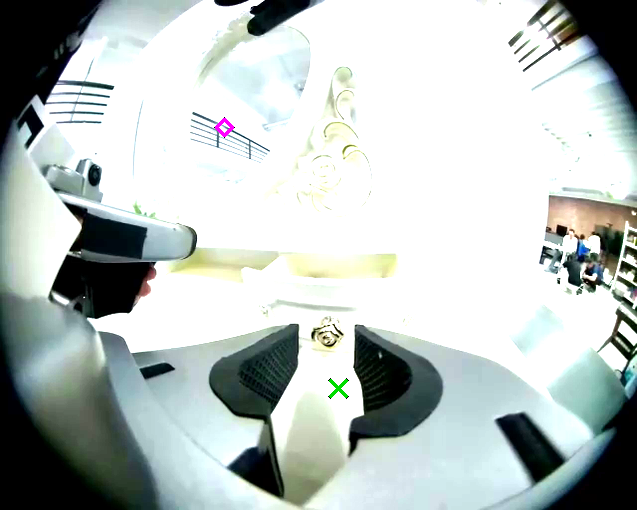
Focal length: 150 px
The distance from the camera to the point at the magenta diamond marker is 297 cm.
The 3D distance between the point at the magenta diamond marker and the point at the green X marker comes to 540 cm.
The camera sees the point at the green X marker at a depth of 10 cm.
